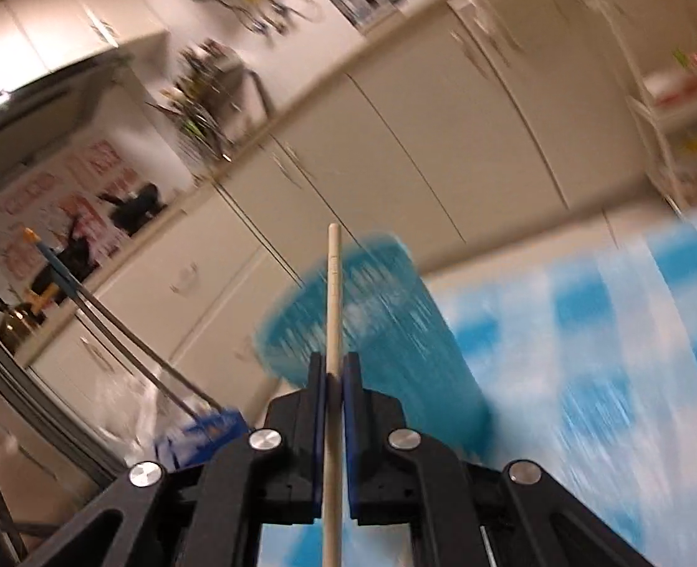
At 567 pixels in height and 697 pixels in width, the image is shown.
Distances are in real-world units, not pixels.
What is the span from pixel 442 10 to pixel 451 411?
97.7 cm

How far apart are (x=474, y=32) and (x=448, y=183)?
0.478 m

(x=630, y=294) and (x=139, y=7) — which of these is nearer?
(x=630, y=294)

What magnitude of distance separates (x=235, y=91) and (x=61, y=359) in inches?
57.70

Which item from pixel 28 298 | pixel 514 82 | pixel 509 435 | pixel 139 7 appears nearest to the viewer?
pixel 509 435

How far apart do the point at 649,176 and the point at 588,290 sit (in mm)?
818

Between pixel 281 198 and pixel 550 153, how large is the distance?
3.167ft

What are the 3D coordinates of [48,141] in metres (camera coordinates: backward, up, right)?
(-1.344, 0.683, -1.453)

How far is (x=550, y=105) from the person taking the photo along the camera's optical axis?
83.5 centimetres

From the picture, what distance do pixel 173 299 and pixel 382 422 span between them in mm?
1290

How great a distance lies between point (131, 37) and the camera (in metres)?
1.425

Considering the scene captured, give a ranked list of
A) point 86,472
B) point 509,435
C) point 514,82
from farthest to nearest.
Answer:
point 514,82 → point 86,472 → point 509,435

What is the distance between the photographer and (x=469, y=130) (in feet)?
3.276

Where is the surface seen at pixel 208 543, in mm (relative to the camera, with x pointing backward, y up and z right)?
(-49, -43, -22)

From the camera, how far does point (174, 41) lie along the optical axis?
5.370 feet

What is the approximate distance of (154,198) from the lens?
58.20 inches

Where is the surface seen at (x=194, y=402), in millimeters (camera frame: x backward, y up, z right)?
(-980, -336, -428)

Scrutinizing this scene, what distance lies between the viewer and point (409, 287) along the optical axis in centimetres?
23.0

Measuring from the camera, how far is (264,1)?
136.8 centimetres

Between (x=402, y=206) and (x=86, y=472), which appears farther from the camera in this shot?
(x=402, y=206)

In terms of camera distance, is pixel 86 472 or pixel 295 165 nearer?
pixel 86 472

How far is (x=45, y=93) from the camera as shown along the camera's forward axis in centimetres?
102.7

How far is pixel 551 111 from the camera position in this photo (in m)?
0.847
